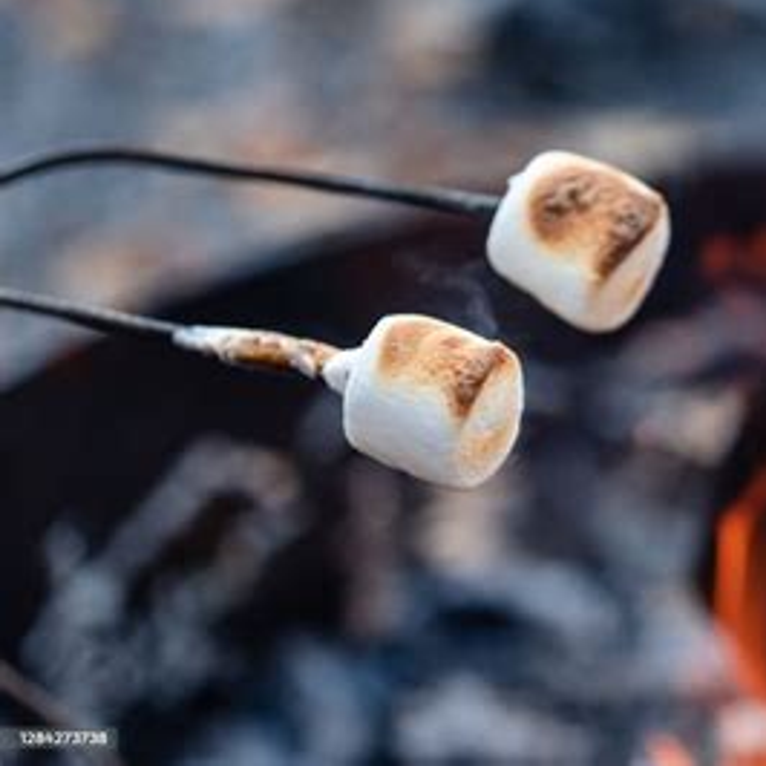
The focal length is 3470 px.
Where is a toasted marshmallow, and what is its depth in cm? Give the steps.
Location: (430, 398)
Opposite edges: (329, 361), (516, 433)
Span in the image = √((516 - 329)² + (433 - 361)²) = 200 px
Real span ≈ 3.3 cm
Depth = focal length × real span / span in the image = 3470 × 3.3 / 200 = 57.3 cm
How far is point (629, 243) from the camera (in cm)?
60.2
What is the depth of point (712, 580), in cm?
80.9
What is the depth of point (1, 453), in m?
0.798
